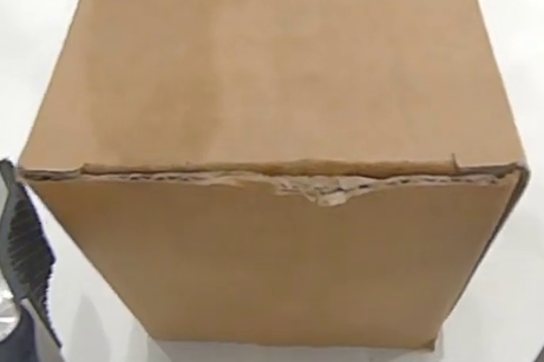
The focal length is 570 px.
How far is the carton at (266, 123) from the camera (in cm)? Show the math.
Actual span ≈ 7.4 cm
Edges: (32, 129), (513, 117)
Apparent span = √((513 − 32)² + (129 − 117)²) = 481 px
Distance = focal length × actual span / apparent span = 570 × 7.4 / 481 = 8.8 cm
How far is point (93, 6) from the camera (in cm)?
10.5
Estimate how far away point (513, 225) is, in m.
0.17
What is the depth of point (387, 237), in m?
0.10
